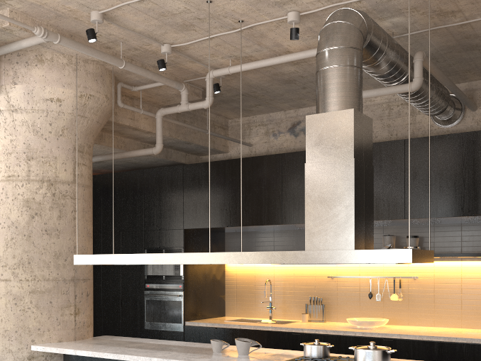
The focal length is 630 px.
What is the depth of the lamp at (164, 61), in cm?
599.6
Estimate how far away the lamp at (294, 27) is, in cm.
522.7
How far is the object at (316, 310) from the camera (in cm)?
819.4
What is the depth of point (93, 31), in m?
5.169
